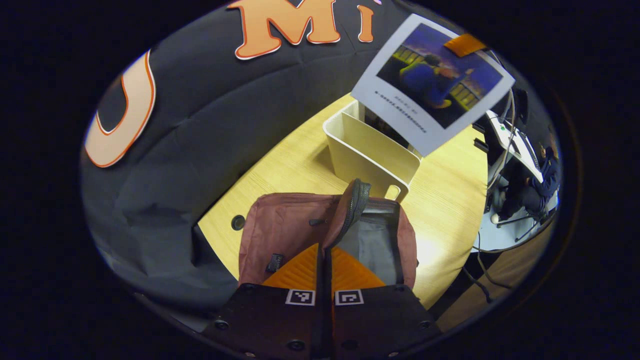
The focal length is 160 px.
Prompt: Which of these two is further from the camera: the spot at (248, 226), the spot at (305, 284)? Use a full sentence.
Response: Of the spot at (248, 226) and the spot at (305, 284), the more remote from the camera is the spot at (248, 226).

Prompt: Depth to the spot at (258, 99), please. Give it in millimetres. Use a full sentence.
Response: Measured from the camera, the spot at (258, 99) is 356 millimeters away.

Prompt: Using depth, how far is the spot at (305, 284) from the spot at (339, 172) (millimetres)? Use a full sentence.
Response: The estimated distance from the spot at (339, 172) to the spot at (305, 284) is 398 millimeters.

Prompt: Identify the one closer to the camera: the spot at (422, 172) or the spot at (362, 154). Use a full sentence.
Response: Of the spot at (422, 172) and the spot at (362, 154), the camera is closer to the spot at (362, 154).

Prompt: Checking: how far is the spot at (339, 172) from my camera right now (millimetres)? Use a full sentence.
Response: In camera coordinates, the spot at (339, 172) has a depth of 455 millimeters.

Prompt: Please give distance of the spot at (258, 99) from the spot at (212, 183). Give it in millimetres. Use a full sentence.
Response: The distance from the spot at (258, 99) to the spot at (212, 183) is 311 millimeters.

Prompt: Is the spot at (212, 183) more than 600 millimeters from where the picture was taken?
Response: No

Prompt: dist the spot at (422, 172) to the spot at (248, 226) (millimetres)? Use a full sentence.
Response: In the real scene, the spot at (422, 172) and the spot at (248, 226) are separated by 524 millimeters, point to point.

